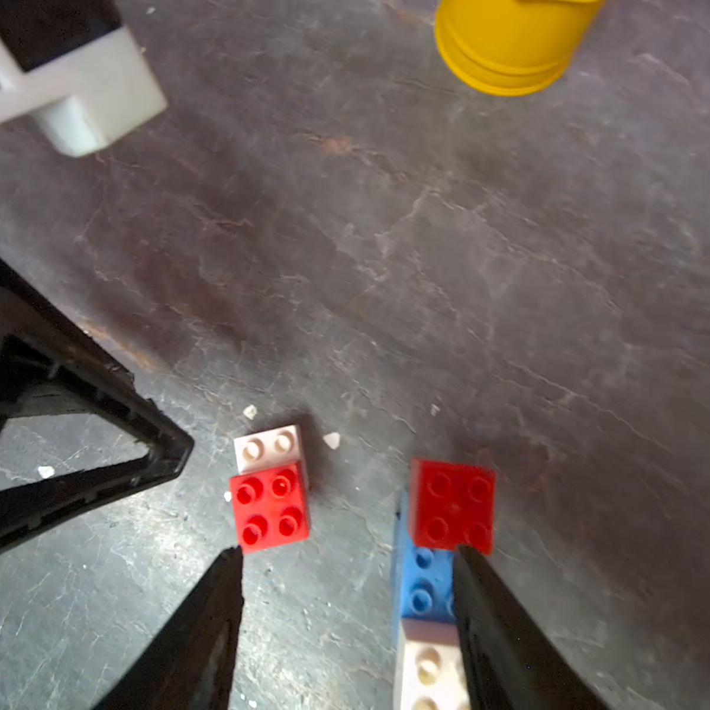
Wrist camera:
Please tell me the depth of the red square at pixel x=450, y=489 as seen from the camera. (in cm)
From the lens, the red square at pixel x=450, y=489 is about 16.1 cm away.
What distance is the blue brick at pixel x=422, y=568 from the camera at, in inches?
The depth of the blue brick at pixel x=422, y=568 is 6.8 in.
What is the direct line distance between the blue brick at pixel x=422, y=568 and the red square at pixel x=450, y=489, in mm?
From the blue brick at pixel x=422, y=568 to the red square at pixel x=450, y=489 it is 39 mm.
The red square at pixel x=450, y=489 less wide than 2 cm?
no
